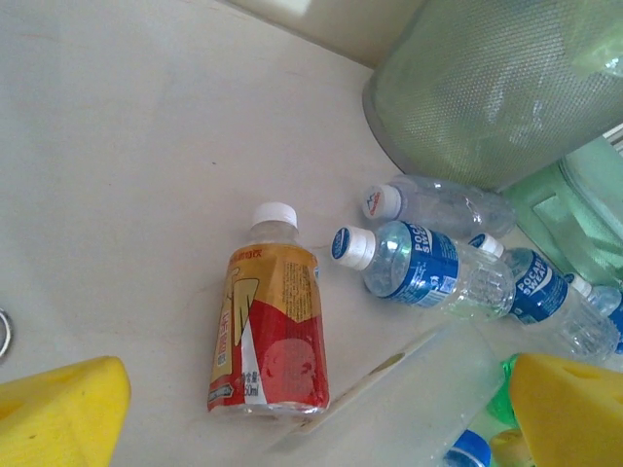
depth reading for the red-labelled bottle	20 centimetres
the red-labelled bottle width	6 centimetres
